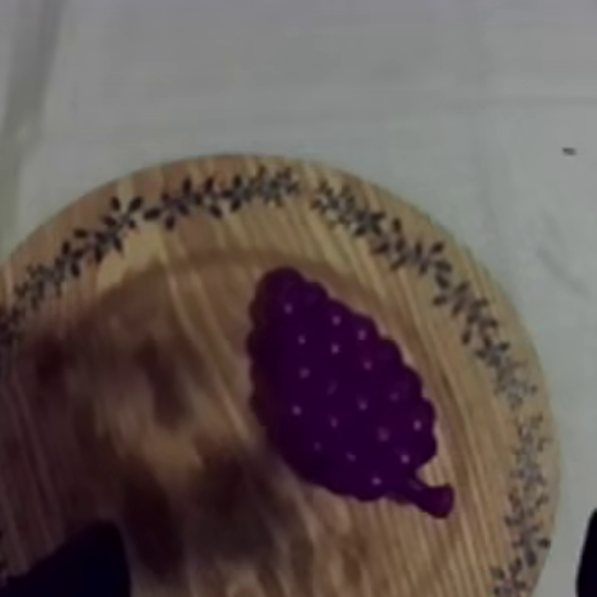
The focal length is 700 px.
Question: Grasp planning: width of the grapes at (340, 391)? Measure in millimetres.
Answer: 84 mm.

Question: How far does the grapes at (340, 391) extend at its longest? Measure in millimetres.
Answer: 148 mm.

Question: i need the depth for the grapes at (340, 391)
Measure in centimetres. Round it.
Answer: 37 cm.

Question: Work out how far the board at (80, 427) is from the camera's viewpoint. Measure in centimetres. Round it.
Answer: 35 cm.

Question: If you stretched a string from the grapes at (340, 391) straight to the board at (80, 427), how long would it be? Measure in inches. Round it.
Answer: 6 in.

